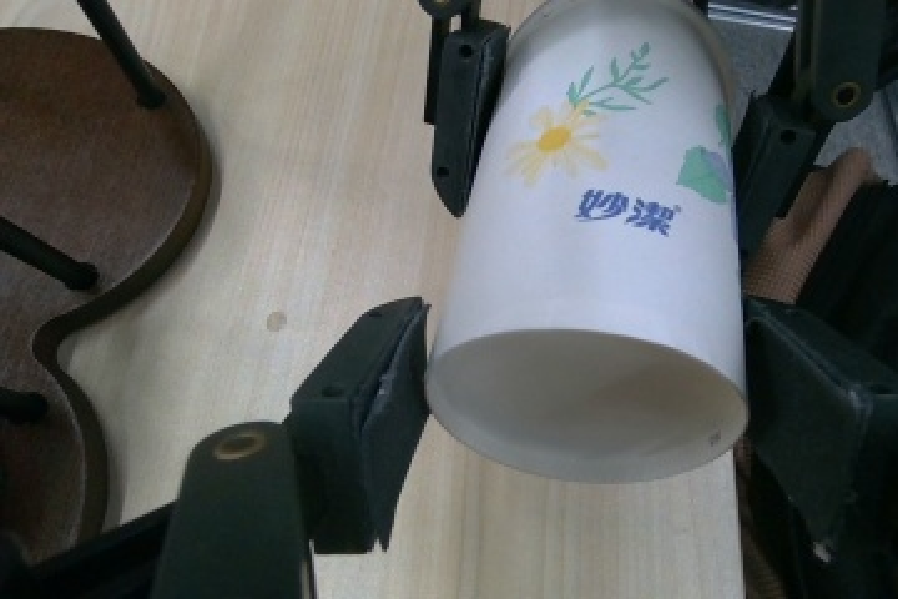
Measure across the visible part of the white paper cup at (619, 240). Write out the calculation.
True size ≈ 4.6 cm
Opposite edges: (460, 240), (734, 240)
Size in the image = 734 - 460 = 274 px
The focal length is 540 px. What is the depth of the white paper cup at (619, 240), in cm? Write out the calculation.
Depth = focal length * true size / size in the image = 540 * 4.6 / 274 = 9.1 cm
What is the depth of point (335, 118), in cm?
19.9
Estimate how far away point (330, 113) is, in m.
0.199
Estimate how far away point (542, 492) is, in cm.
16.3
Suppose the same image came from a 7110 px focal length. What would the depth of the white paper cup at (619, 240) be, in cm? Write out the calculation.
Depth = focal length * true size / size in the image = 7110 * 4.6 / 274 = 119.4 cm
